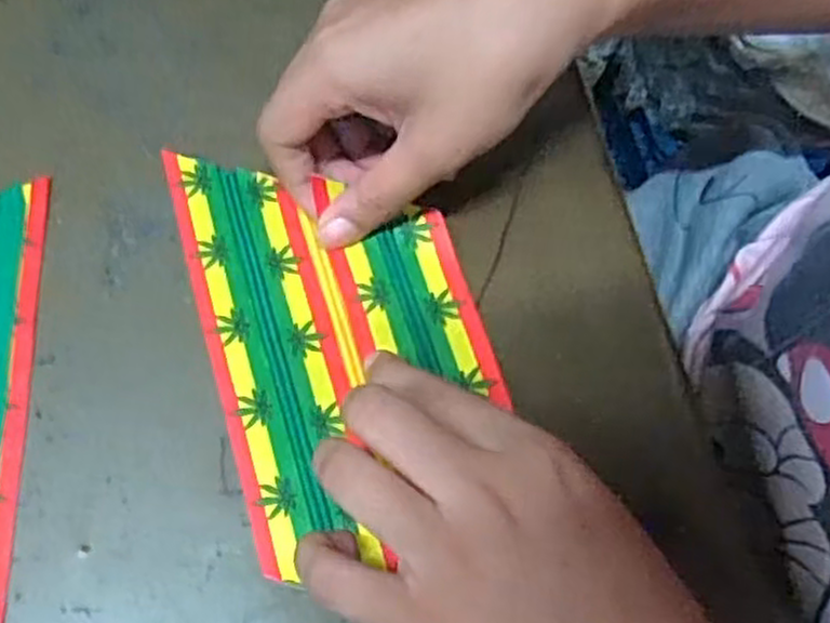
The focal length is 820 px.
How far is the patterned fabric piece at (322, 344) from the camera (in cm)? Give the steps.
Opposite edges: (186, 156), (293, 586)
True span ≈ 16.3 cm
Apparent span = √((293 - 186)² + (586 - 156)²) = 443 px
Distance = focal length × true span / apparent span = 820 × 16.3 / 443 = 30.2 cm
